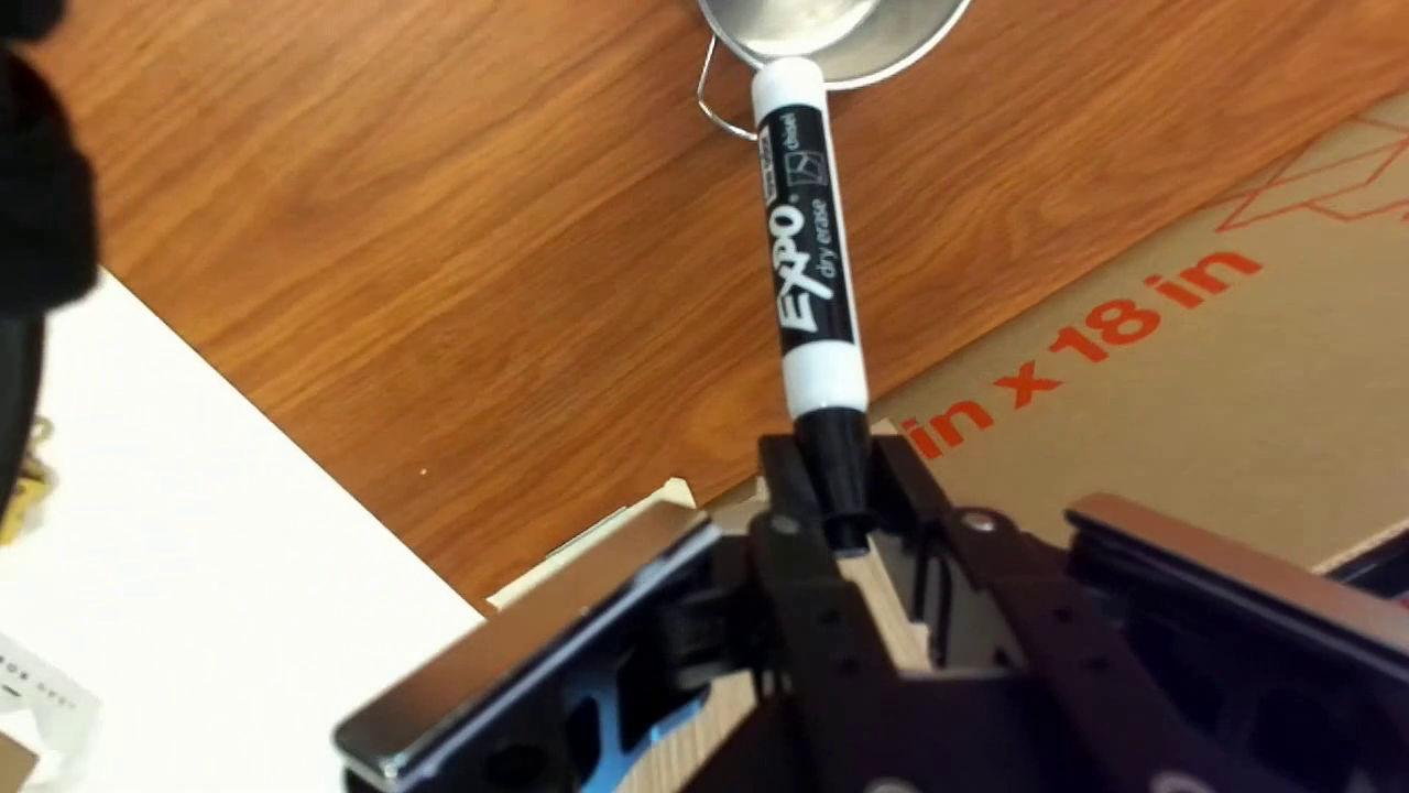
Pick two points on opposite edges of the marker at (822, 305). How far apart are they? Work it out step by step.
True span ≈ 1.7 cm
Endpoints: (776, 312), (853, 301)
Apparent span = √((853 − 776)² + (312 − 301)²) = 78 px
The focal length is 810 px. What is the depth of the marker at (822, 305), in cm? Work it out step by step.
Depth = focal length × true span ÷ apparent span = 810 × 1.7 ÷ 78 = 17.7 cm
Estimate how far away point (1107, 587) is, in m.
0.118
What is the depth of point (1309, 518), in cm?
24.8
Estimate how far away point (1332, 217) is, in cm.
32.0
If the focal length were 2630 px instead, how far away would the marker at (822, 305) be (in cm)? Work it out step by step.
Depth = focal length × true span ÷ apparent span = 2630 × 1.7 ÷ 78 = 57.3 cm
